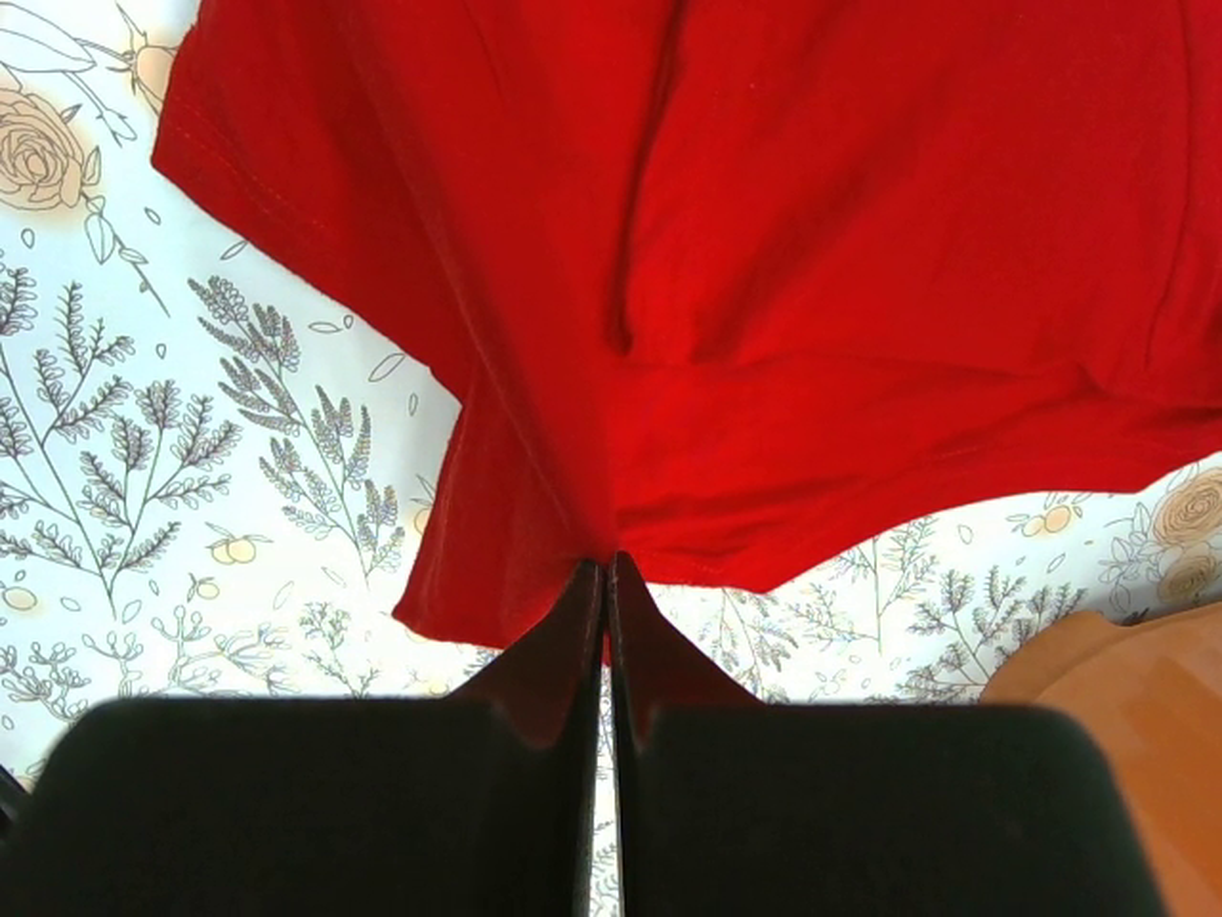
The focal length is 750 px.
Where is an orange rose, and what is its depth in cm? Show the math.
Pixel: (44, 167)
Edge pixels: (49, 106), (49, 209)
Apparent size = 209 - 106 = 103 px
Actual size ≈ 2.3 cm
Depth = focal length * actual size / apparent size = 750 * 2.3 / 103 = 16.7 cm
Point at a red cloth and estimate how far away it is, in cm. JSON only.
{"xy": [774, 281], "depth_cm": 20.7}
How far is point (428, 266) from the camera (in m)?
0.19
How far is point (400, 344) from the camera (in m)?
0.21
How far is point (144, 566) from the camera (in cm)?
23.4
